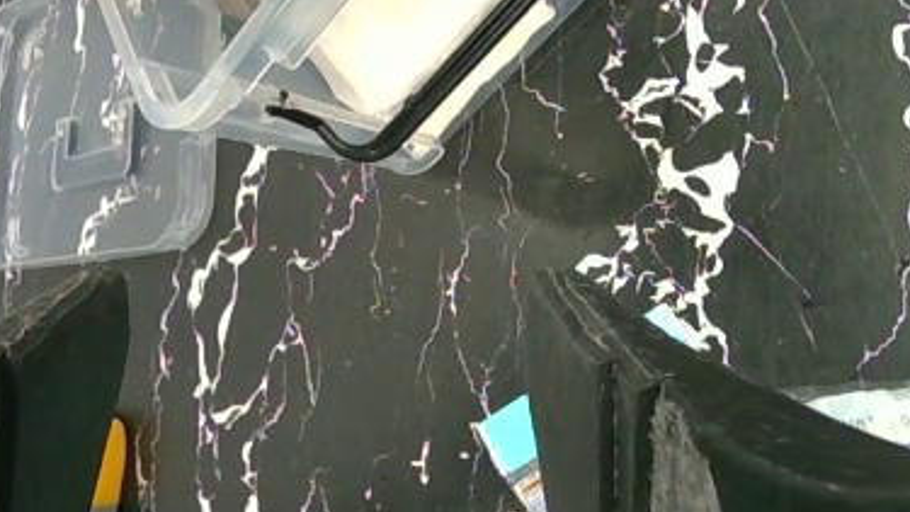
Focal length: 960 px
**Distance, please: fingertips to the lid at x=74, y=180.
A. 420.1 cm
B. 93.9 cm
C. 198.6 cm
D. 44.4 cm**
D. 44.4 cm

